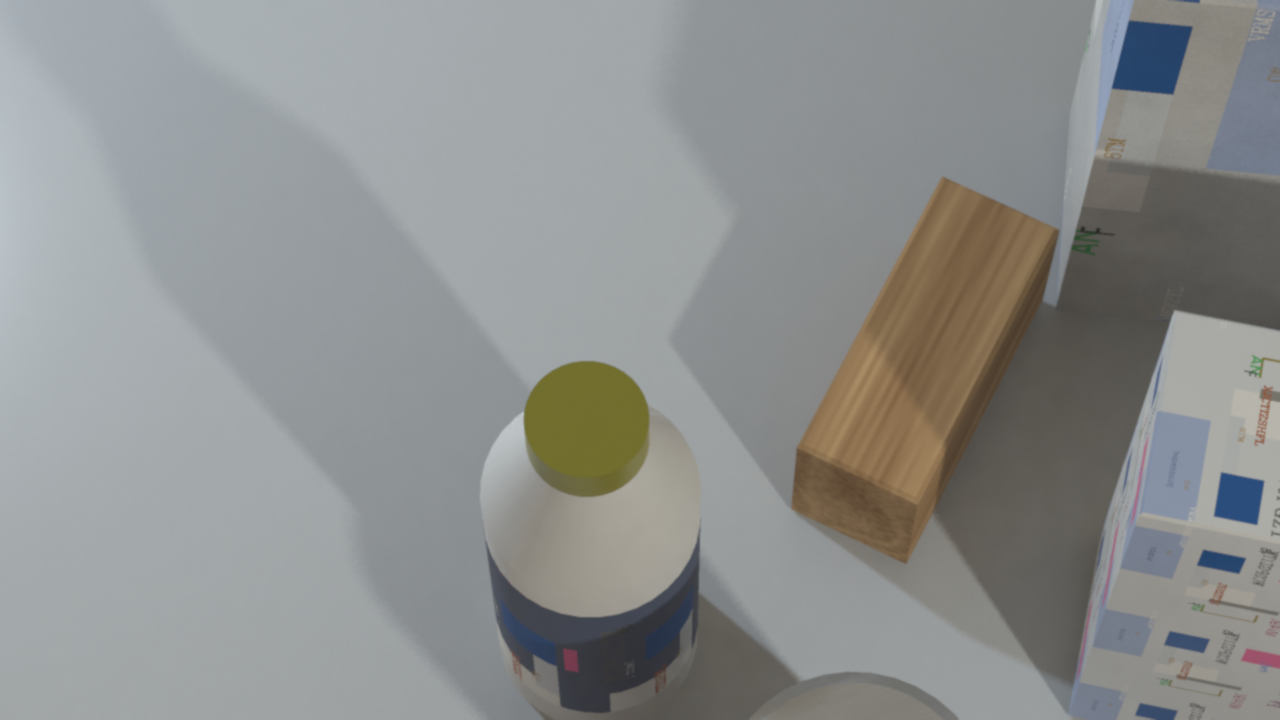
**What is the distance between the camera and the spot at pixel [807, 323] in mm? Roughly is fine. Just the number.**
1027

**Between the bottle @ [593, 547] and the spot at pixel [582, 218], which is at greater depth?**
spot at pixel [582, 218]

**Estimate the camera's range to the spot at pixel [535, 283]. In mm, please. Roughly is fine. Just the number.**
1033

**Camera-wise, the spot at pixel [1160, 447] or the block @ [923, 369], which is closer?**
spot at pixel [1160, 447]

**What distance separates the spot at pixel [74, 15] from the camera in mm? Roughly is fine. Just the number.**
1068

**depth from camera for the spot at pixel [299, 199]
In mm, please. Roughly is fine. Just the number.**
1044

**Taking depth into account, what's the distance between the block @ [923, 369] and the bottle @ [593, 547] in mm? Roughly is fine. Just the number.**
141

